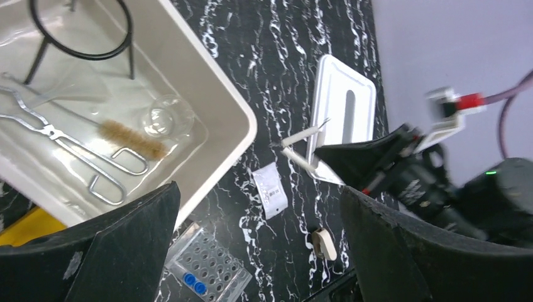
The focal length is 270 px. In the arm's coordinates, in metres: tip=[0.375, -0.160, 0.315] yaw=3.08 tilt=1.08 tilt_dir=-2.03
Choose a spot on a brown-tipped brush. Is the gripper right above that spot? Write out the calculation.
Brown-tipped brush: pixel (115, 132)
Spot straight below the gripper: (136, 177)
Gap right in the picture: about -0.029 m
Gap up in the picture: about 0.061 m
Picture right, in the arm's axes = (cos(yaw), sin(yaw)) = (cos(3.08), sin(3.08)) = (-0.998, 0.062)
Picture up, in the arm's axes = (-sin(yaw), cos(yaw)) = (-0.062, -0.998)
Move = gap right * picture right + gap up * picture up = -0.029 * (-0.998, 0.062) + 0.061 * (-0.062, -0.998) = (0.025, -0.063) m
New position = tip + move = (0.375, -0.160) + (0.025, -0.063) = (0.400, -0.223) m
Length of the move = sqrt(0.025^2 + (-0.063)^2) = 0.068 m
Lined up (within 0.02 m)? 0.068 >= 0.02, so no
